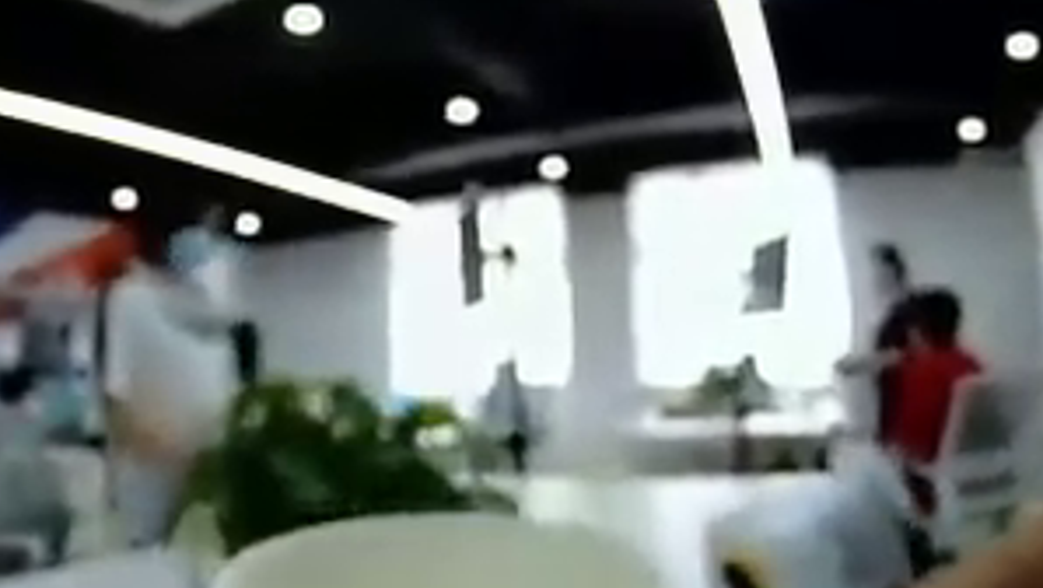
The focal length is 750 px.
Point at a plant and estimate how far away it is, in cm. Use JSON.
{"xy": [306, 453], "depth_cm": 75.1}
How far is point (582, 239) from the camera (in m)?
5.86
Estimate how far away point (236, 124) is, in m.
4.98
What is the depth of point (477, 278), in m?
2.24
